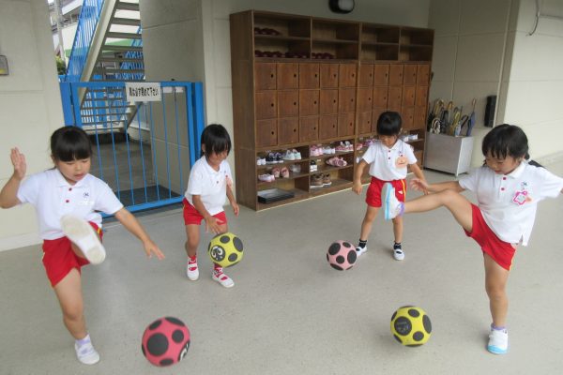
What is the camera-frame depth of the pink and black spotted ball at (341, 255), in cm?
294.5
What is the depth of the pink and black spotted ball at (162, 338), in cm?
188.1
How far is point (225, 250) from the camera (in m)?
2.664
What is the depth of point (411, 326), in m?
2.150
